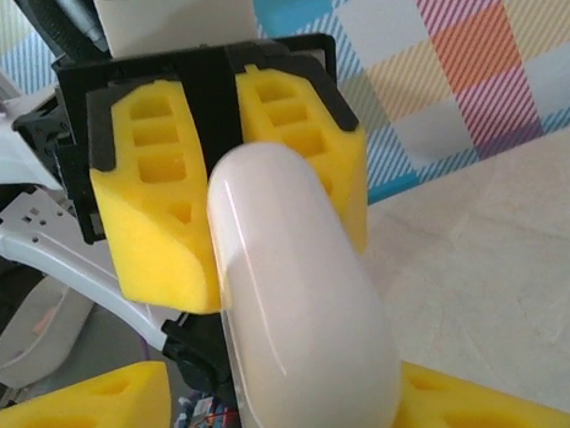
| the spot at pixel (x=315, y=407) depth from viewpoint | 2.4 inches. |
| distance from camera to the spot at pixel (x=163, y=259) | 3.9 inches. |
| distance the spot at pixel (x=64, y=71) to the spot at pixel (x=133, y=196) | 2.5 inches. |
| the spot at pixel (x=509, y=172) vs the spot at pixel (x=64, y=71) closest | The spot at pixel (x=64, y=71). |
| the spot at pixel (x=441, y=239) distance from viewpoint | 22.3 inches. |
